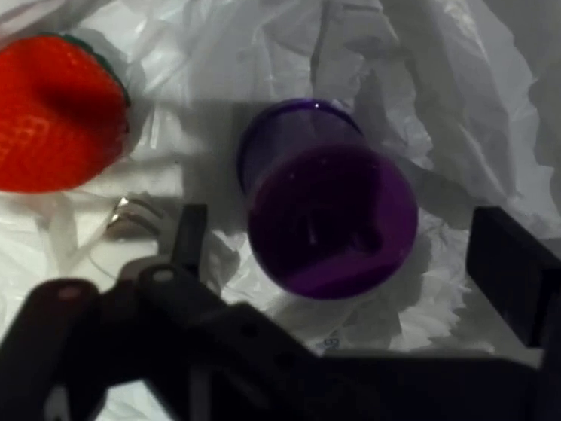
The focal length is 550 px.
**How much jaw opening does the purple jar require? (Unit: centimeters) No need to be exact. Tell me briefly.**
Just about 4 centimeters.

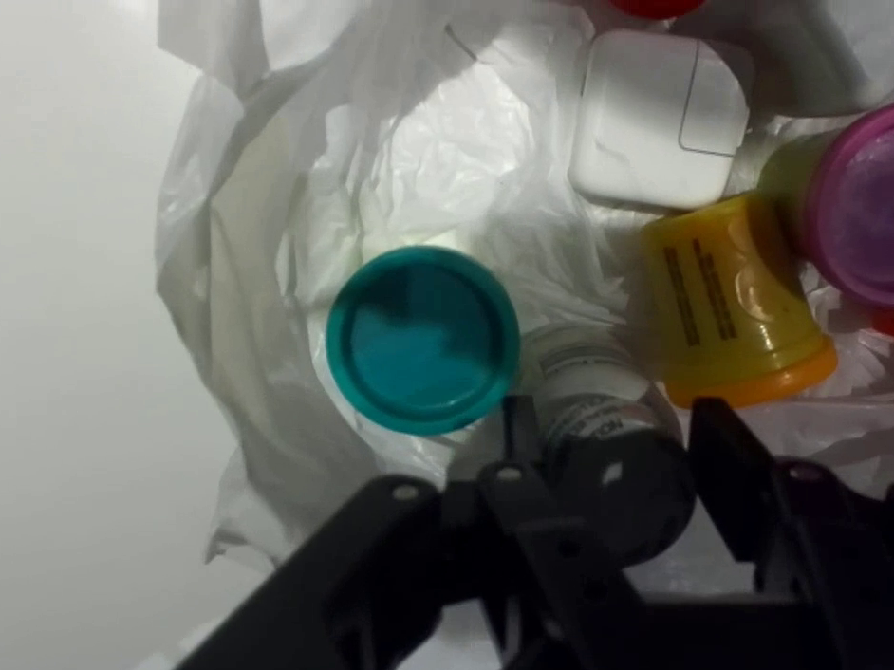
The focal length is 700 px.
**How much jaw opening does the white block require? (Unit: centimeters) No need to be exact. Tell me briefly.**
Just about 5 centimeters.

